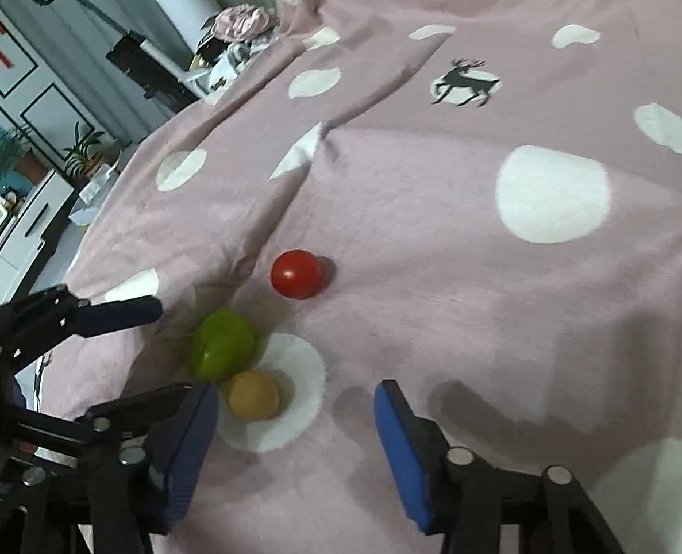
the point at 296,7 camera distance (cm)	46
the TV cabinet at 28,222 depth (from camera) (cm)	133
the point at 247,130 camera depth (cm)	36
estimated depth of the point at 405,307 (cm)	18
